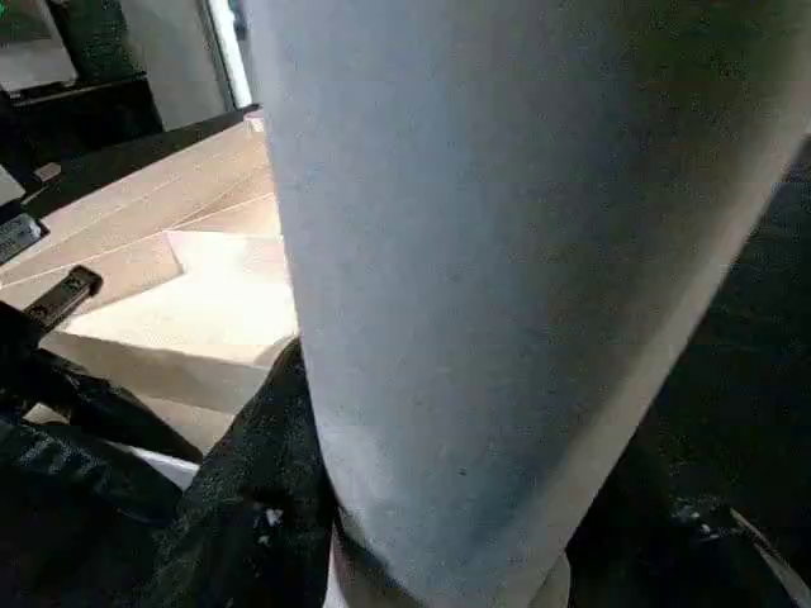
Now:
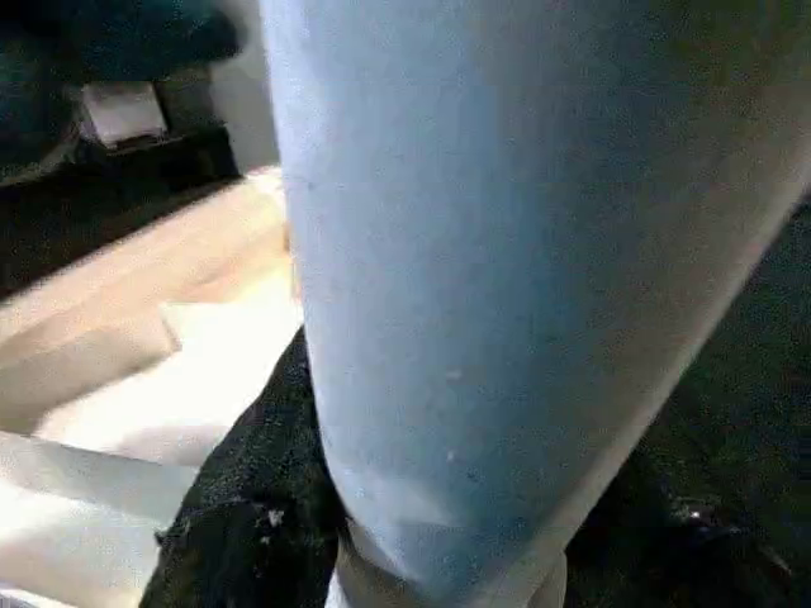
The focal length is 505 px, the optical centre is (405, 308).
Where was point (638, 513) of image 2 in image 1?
on the gripper
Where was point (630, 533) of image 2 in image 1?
on the gripper
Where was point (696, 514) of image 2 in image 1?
on the gripper
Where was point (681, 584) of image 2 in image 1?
on the gripper
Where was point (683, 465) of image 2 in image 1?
on the gripper
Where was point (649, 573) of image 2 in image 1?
on the gripper
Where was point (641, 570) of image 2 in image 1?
on the gripper
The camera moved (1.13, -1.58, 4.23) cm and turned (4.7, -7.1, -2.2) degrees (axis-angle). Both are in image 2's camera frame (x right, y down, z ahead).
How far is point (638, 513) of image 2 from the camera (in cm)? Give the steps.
Match in image 1: it moves with the camera, so can't triangulate
Depth by eye ≈ 7.2 cm
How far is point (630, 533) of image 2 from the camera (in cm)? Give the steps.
Match in image 1: it moves with the camera, so can't triangulate
Depth by eye ≈ 7.3 cm
